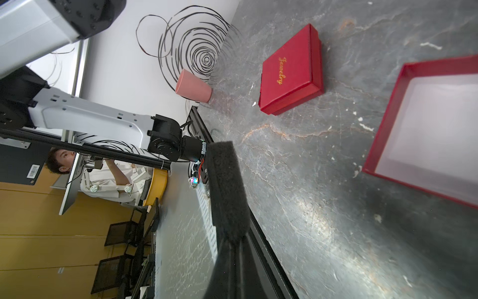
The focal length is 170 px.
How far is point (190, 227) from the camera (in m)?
0.435
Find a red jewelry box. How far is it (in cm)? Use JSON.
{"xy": [292, 81], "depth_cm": 21.2}
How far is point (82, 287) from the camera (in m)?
2.389
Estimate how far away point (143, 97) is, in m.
0.654
